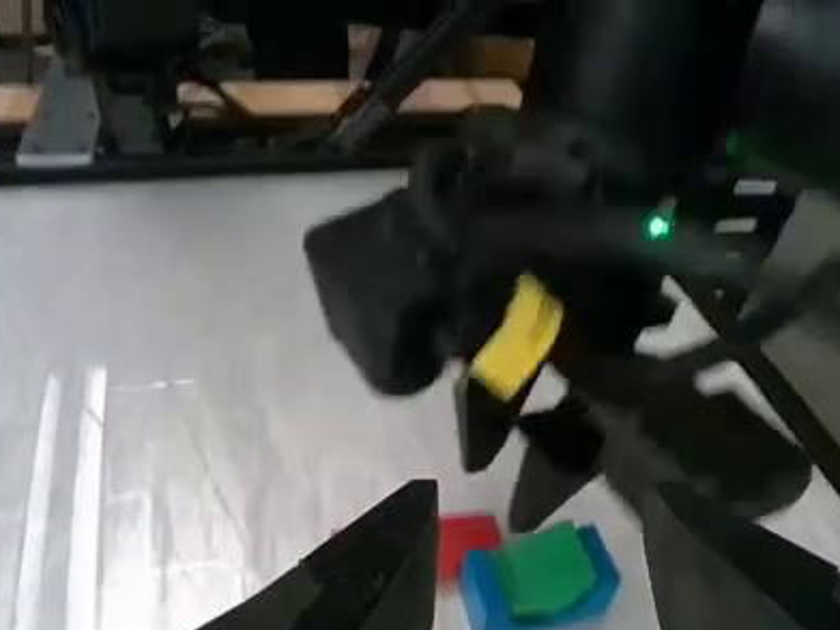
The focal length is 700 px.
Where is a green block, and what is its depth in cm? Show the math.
Position in the image: (544, 566)
Edge pixels: (503, 587), (589, 558)
Size in the image = sqrt((589 - 503)**2 + (587 - 558)**2) = 91 px
Actual size ~ 3.7 cm
Distance = focal length * actual size / size in the image = 700 * 3.7 / 91 = 28.5 cm
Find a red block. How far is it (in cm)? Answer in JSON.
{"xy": [473, 534], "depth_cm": 30.9}
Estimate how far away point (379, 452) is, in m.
0.36
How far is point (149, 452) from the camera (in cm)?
34.7
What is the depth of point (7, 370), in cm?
37.5
